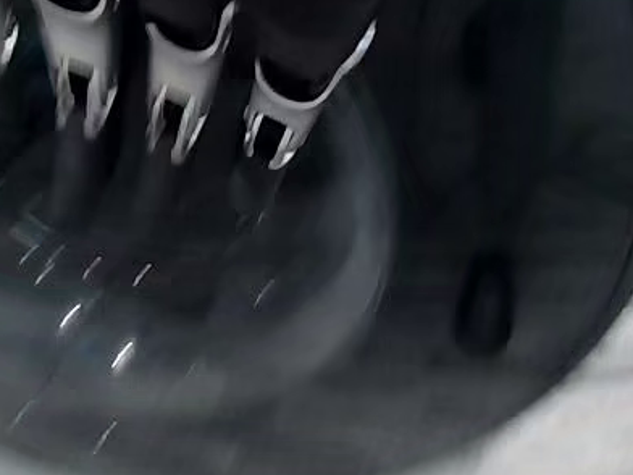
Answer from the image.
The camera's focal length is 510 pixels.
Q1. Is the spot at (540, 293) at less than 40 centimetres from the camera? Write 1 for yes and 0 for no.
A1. 1

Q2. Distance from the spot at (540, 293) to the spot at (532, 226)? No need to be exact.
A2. 2 centimetres

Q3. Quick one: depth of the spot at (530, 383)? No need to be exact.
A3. 20 centimetres

